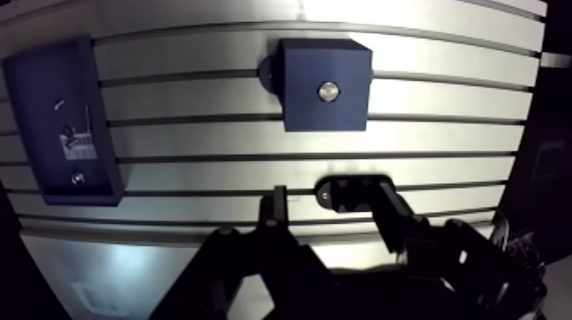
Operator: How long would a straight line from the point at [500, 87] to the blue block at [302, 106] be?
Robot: 280 millimetres
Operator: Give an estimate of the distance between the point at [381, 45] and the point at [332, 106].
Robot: 106 millimetres
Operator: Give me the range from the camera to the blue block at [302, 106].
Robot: 276 millimetres
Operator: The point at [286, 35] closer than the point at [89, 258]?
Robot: Yes
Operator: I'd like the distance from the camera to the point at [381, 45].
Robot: 315 millimetres
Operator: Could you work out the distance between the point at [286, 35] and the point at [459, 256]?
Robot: 262 millimetres
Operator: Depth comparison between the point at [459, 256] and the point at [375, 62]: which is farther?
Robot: The point at [375, 62]
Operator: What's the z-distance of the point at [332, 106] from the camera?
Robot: 276 millimetres
